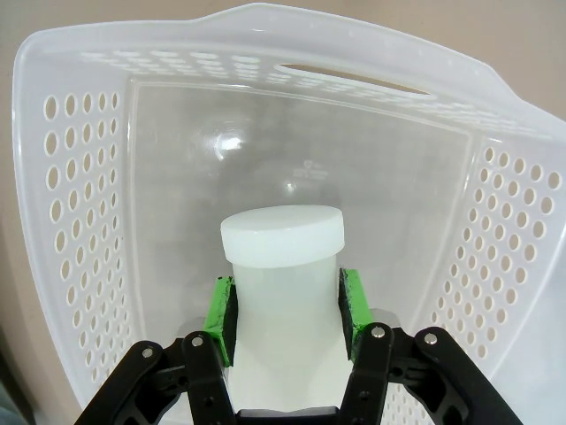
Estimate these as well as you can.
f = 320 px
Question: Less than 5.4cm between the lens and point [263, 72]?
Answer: No.

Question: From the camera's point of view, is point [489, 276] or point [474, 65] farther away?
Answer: Point [489, 276].

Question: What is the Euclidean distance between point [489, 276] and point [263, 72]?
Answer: Approx. 14.9cm.

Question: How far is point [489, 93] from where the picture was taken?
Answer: Approx. 8.2cm.

